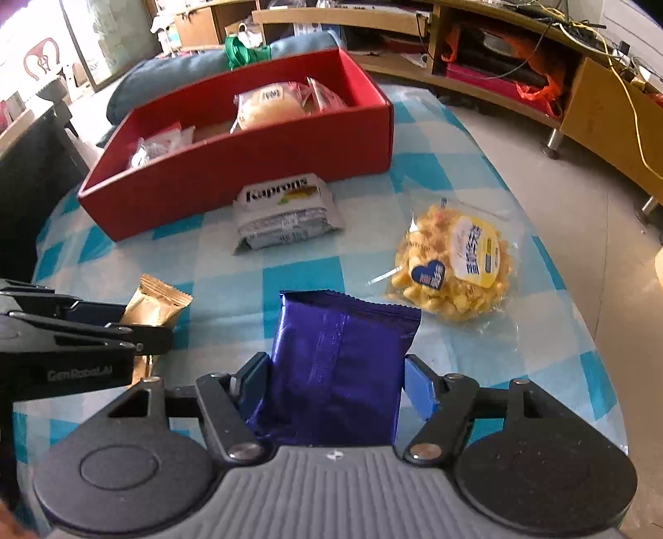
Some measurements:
Give me the depth of the spot at pixel (124, 100). (Unit: inches) Round it. Format: JSON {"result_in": 11}
How far does the camera sit from the spot at pixel (129, 130)? (Unit: inches) Round it. Format: JSON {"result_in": 11}
Compared with the spot at pixel (551, 208), is the spot at pixel (306, 262) farther from the camera? Format: JSON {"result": false}
depth from camera for the spot at pixel (347, 129)
(Unit: inches) Round it. Format: JSON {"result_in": 9}
Camera-to-spot at pixel (483, 141) range? (Unit: inches) Round it. Format: JSON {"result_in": 29}
Estimate how far from the lens the spot at pixel (346, 23) is. (Unit: inches) Round it. Format: JSON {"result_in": 26}
